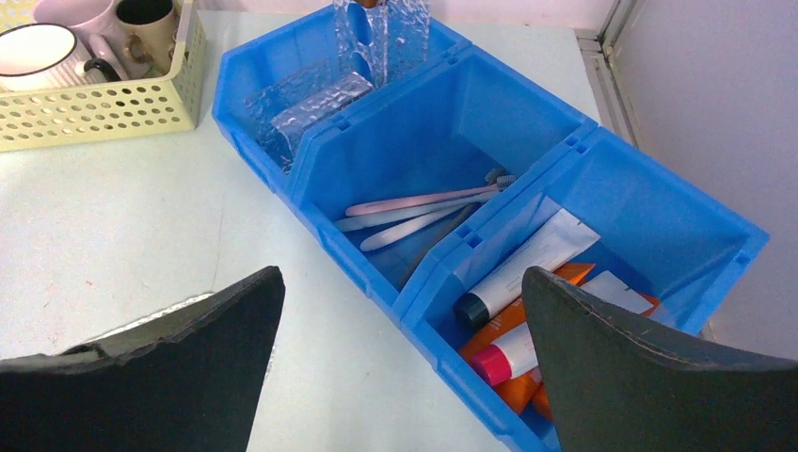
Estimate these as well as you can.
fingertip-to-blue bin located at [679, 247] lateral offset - 0.242 meters right
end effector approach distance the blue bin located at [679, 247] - 0.127 meters
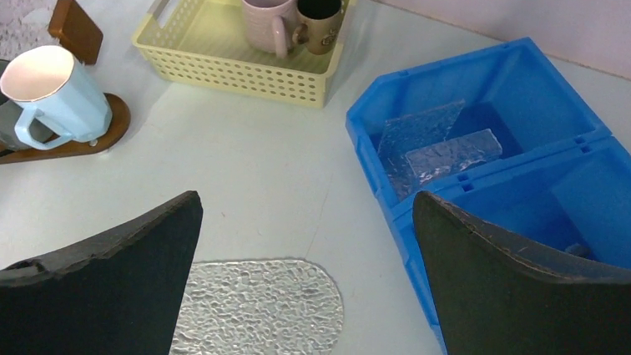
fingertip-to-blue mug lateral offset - 0.310 meters left
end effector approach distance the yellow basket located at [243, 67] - 0.317 meters
